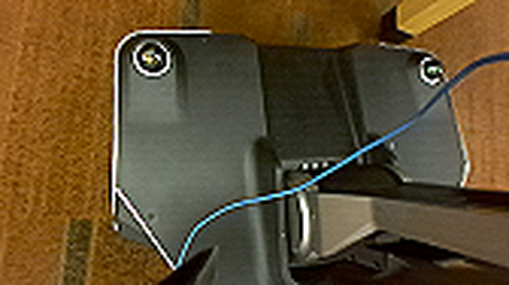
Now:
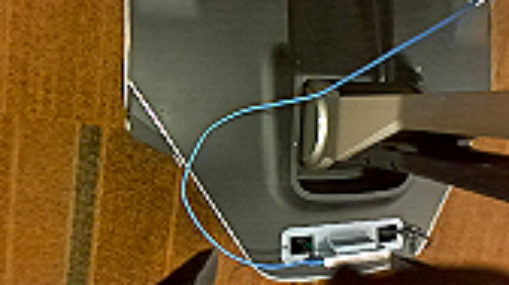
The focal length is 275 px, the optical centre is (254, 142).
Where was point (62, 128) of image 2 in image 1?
[50, 225]
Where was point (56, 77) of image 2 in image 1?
[48, 175]
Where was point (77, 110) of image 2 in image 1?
[67, 205]
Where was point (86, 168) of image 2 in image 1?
[73, 265]
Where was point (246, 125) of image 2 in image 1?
[234, 219]
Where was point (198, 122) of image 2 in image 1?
[186, 221]
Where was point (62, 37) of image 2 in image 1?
[56, 137]
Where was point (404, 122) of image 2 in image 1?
[378, 223]
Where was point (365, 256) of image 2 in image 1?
out of view
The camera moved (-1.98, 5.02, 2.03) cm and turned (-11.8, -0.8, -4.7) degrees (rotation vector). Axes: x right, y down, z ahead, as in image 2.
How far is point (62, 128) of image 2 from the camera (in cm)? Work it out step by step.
Same point in image 1: (50, 225)
Lens distortion: small
Corrected for the turn = (50, 225) rotated by (11.8, 0.8, 4.7) degrees = (59, 150)
Shift in y = 150 − 128 = 22 px
Pixels from centre = 150 − 142 = 8 px
Depth = (focal length × move down − pixels from centre × move ahead) / shift = (275 × 5.02 − 8 × 2.03) / 22 = (1380.5 − 16.24) / 22 = 1364.26 / 22 = 62.0 cm
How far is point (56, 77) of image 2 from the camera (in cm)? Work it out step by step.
Same point in image 1: (48, 175)
Lens distortion: small
Corrected for the turn = (48, 175) rotated by (11.8, 0.8, 4.7) degrees = (54, 101)
Shift in y = 101 − 77 = 24 px
Pixels from centre = 101 − 142 = -41 px
Depth = (focal length × move down − pixels from centre × move ahead) / shift = (275 × 5.02 − (-41) × 2.03) / 24 = (1380.5 − (-83.23)) / 24 = 1463.73 / 24 = 61.0 cm
